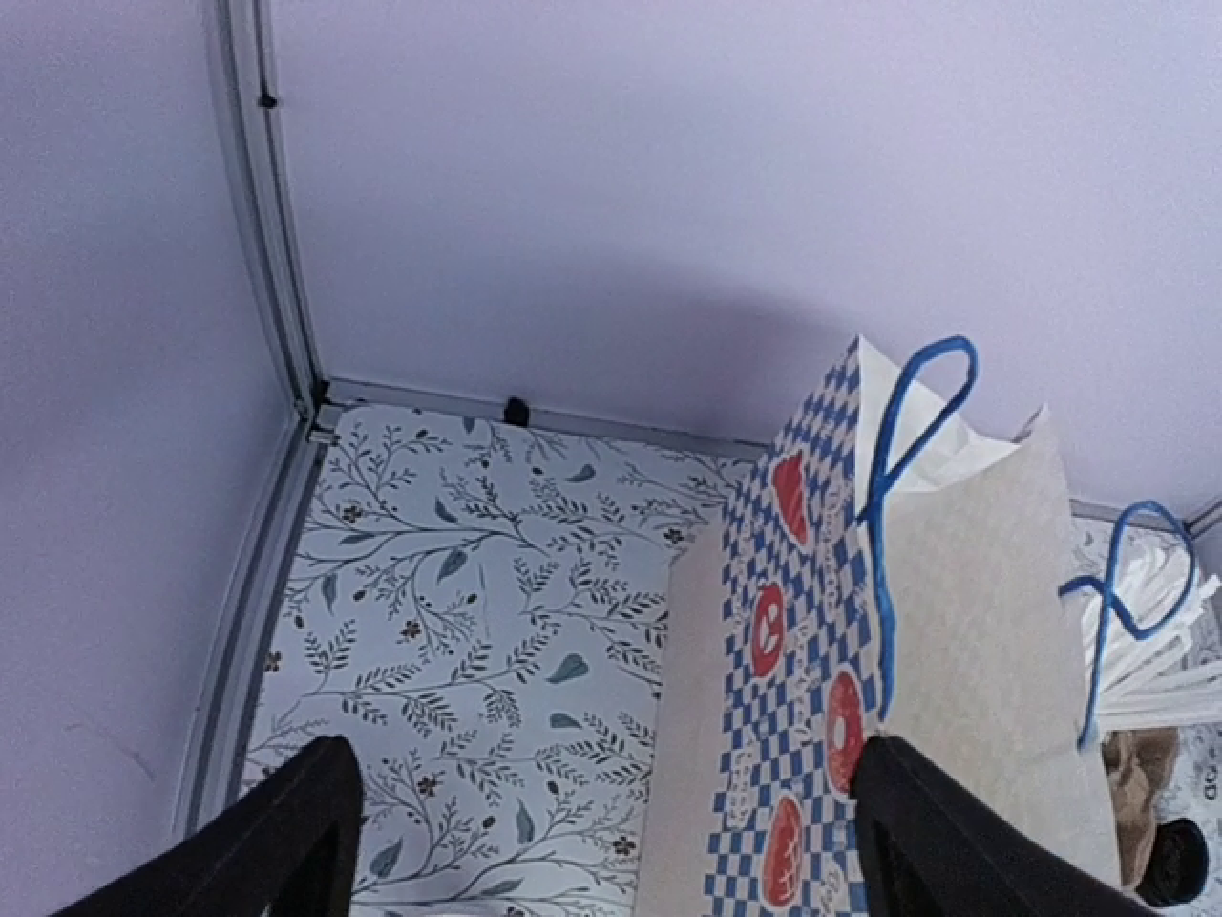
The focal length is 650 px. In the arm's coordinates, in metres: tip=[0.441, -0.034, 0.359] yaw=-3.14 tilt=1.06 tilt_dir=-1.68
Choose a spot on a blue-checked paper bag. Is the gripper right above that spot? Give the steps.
Blue-checked paper bag: pixel (778, 677)
Where the gripper would land: (504, 827)
Error right in the picture ≈ 0.118 m
Error up in the picture ≈ 0.067 m
Picture right, in the arm's axes = (cos(yaw), sin(yaw)) = (cos(-3.14), sin(-3.14)) = (-1.000, -0.002)
Picture up, in the arm's axes = (-sin(yaw), cos(yaw)) = (0.002, -1.000)
Move = error right × picture right + error up × picture up = 0.118 × (-1.000, -0.002) + 0.067 × (0.002, -1.000) = (-0.118, -0.067) m
Target = tip + move = (0.441, -0.034) + (-0.118, -0.067) = (0.323, -0.101) m
Distance to move = √((-0.118)² + (-0.067)²) = 0.136 m
Lined up (within 0.02 m)? 0.136 ≥ 0.02, so no
